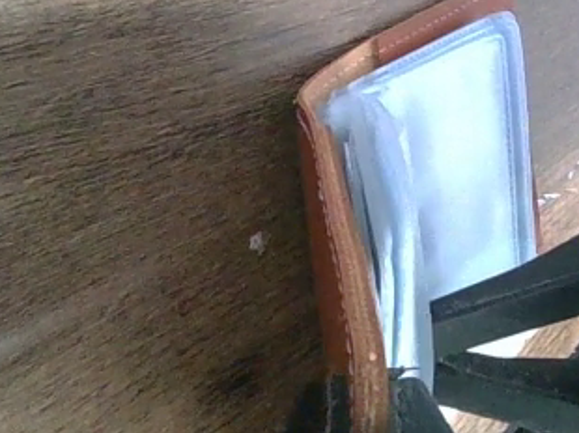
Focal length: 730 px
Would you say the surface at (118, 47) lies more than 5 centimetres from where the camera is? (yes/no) Yes
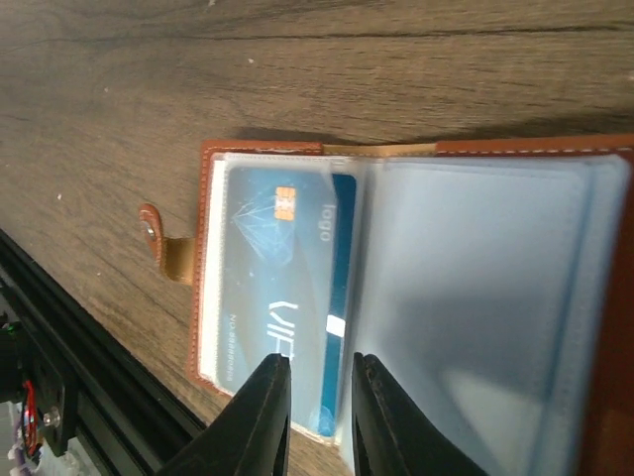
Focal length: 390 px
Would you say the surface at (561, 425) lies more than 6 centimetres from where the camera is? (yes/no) Yes
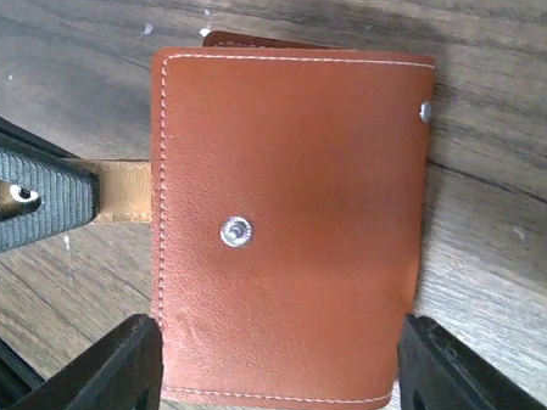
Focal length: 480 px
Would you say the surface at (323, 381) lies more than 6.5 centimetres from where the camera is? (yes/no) Yes
